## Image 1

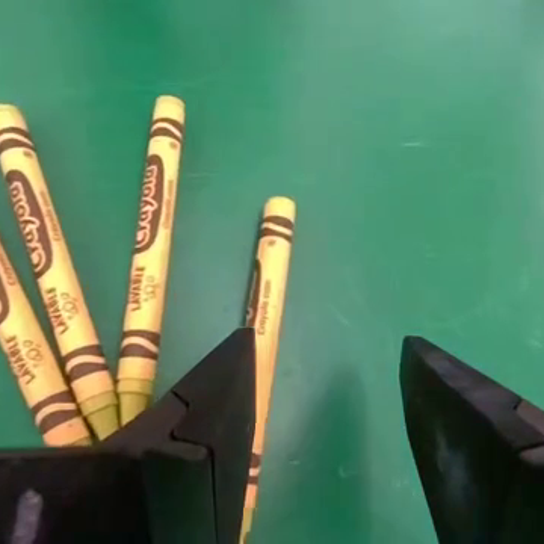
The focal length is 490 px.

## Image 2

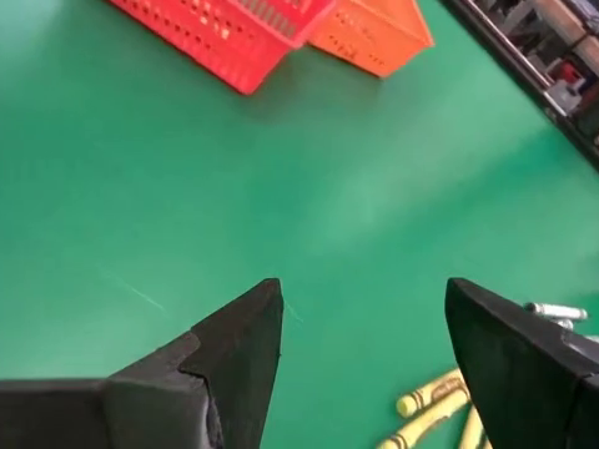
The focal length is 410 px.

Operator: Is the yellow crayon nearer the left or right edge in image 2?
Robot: right
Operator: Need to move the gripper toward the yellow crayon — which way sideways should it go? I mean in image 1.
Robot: left
